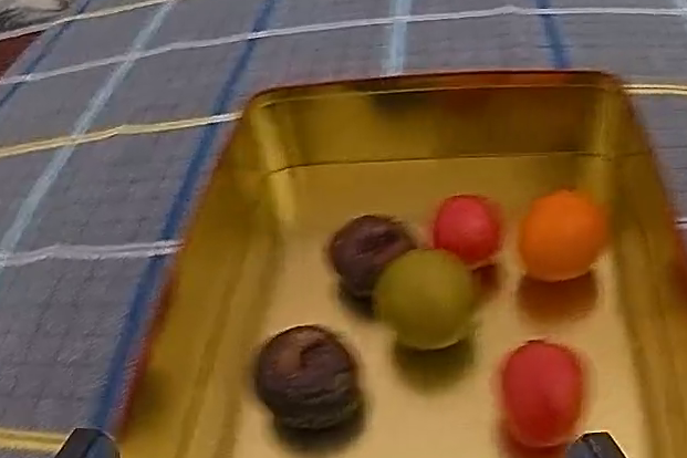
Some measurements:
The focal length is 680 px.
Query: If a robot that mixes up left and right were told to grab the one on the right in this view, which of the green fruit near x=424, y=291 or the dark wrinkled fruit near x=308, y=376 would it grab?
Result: The dark wrinkled fruit
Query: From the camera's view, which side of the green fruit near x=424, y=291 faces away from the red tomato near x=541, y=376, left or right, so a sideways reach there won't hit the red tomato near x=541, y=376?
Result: Left
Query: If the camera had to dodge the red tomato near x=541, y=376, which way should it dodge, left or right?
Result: Left
